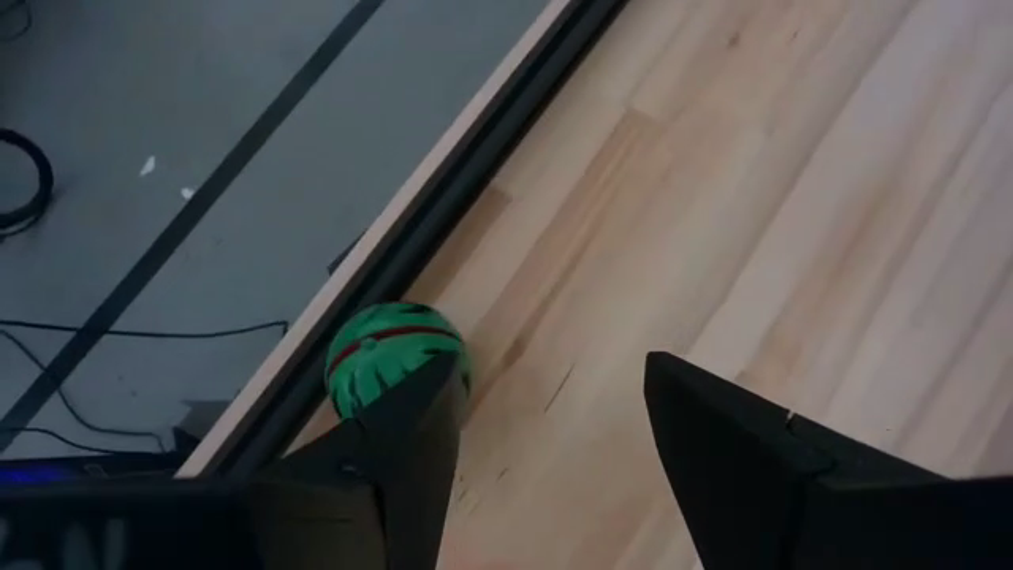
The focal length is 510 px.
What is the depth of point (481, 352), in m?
0.251
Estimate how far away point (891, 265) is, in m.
0.230
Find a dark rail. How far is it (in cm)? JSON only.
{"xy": [477, 190], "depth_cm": 27.2}
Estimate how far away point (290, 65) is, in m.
1.427
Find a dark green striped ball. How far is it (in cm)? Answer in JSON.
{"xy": [398, 357], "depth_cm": 20.4}
